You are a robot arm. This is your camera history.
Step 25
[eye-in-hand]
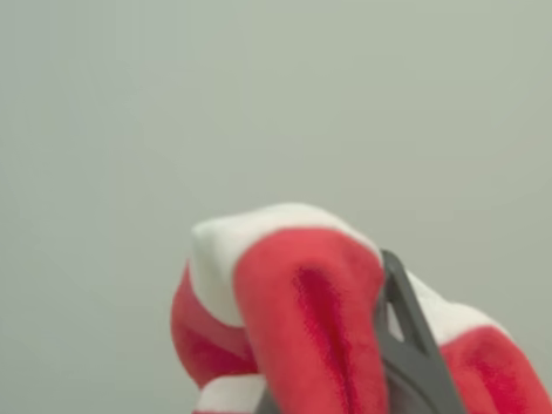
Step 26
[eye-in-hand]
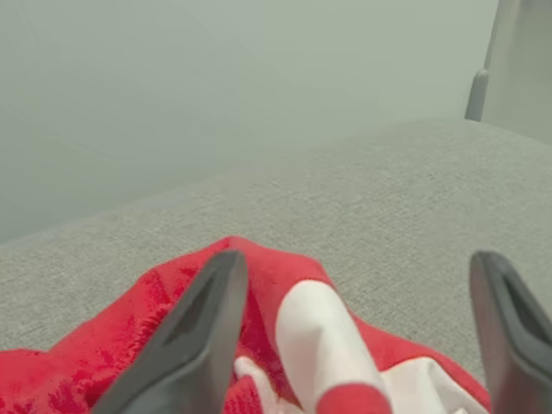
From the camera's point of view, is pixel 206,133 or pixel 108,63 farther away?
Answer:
pixel 206,133
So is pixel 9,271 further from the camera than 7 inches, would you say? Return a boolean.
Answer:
true
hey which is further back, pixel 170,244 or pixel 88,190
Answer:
pixel 88,190
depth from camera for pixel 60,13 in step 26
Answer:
about 24.0 inches
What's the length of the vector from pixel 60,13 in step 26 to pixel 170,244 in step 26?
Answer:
about 15.0 inches
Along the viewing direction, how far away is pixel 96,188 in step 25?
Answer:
about 25.2 inches
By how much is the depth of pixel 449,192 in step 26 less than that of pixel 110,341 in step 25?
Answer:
10.7 inches
